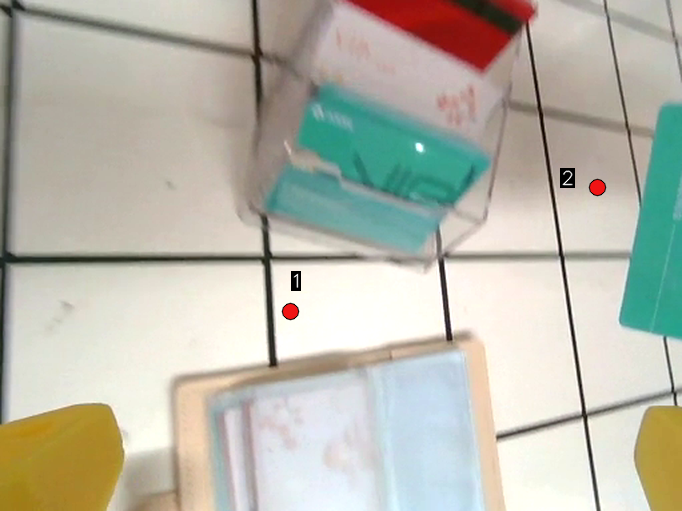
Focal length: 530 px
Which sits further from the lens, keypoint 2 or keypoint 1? keypoint 2
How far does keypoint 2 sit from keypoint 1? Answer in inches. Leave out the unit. 9.8
